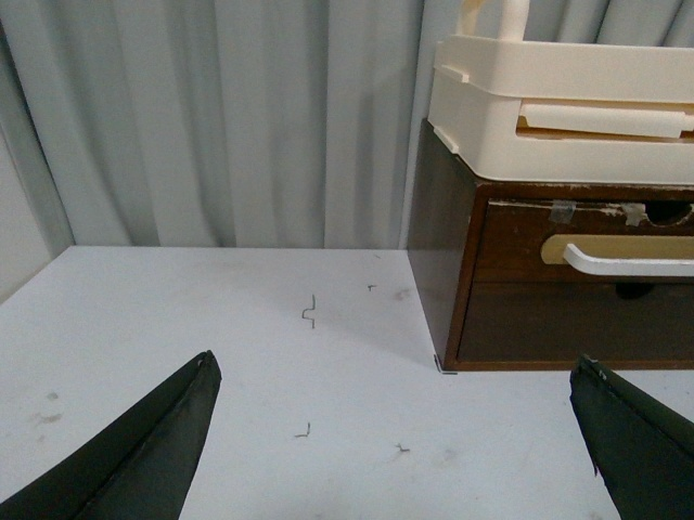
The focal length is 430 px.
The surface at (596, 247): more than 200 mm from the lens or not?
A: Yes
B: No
A

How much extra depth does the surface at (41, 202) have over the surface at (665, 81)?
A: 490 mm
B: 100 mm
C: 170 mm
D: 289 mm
D

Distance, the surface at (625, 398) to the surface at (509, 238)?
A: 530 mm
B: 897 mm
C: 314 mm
C

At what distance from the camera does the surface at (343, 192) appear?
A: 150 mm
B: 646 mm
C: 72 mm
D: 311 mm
B

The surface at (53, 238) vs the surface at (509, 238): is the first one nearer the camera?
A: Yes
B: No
B

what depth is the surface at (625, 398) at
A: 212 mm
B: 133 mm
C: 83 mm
C

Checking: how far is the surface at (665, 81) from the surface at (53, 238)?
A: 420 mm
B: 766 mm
B

